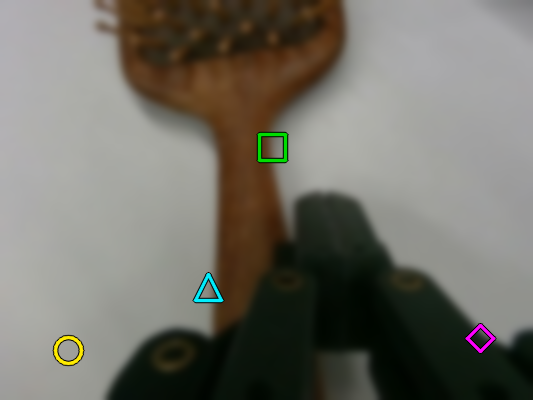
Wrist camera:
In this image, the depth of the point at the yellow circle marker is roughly 120 mm.
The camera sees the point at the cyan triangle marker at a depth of 120 mm.
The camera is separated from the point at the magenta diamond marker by 52 mm.
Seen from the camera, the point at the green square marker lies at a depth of 130 mm.
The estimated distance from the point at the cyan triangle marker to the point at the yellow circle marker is 49 mm.
